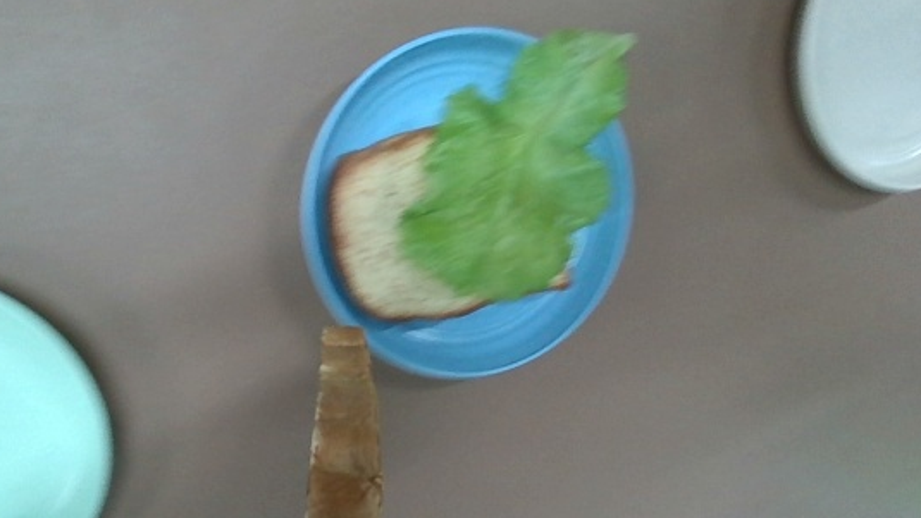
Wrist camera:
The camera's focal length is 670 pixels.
Q1. Considering the location of the lettuce leaf at (x=517, y=183), what displacement along the camera's left/right, up/down and forward/back would the blue plate at (x=398, y=97) need to reach it? Report lengths in centimetres. No need to be exact.
A1. Right 7 cm, then down 5 cm, then back 0 cm.

Q2. Could you work out how the lettuce leaf at (x=517, y=183) must move to reach the top bread slice at (x=379, y=179), in terms of the camera's left/right, up/down and forward/back? Report lengths in centimetres. No need to be exact.
A2. Left 8 cm, then up 0 cm, then back 0 cm.

